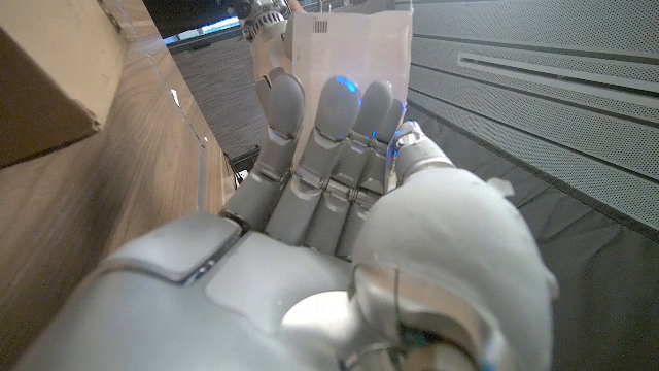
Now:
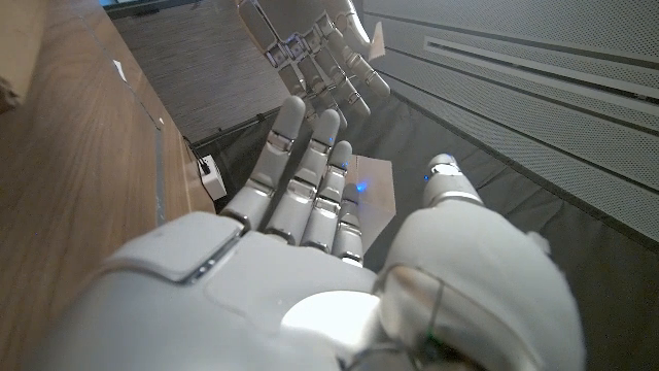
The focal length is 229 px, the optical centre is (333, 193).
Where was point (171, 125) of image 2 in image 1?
[214, 143]
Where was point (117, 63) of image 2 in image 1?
[174, 91]
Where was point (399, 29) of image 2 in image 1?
[430, 47]
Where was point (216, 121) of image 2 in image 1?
[254, 138]
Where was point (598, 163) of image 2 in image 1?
out of view
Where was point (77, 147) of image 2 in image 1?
[137, 163]
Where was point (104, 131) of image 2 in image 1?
[159, 149]
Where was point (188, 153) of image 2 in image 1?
[227, 167]
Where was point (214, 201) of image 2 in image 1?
hidden
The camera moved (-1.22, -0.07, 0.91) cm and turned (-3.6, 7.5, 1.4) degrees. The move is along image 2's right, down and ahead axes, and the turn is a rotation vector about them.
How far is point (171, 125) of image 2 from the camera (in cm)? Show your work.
In image 1: (214, 143)
Lens distortion: small
With the camera's turn undone = (214, 143) rotated by (3.6, -7.5, -1.4) degrees = (169, 126)
Shift in x = 169 - 171 = -2 px, too small to triangulate
Depth by eye ≈ 65.8 cm
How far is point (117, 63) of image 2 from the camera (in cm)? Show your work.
In image 1: (174, 91)
Lens distortion: small, but non-square pixels can throw off triangulation
Depth by eye ≈ 44.5 cm
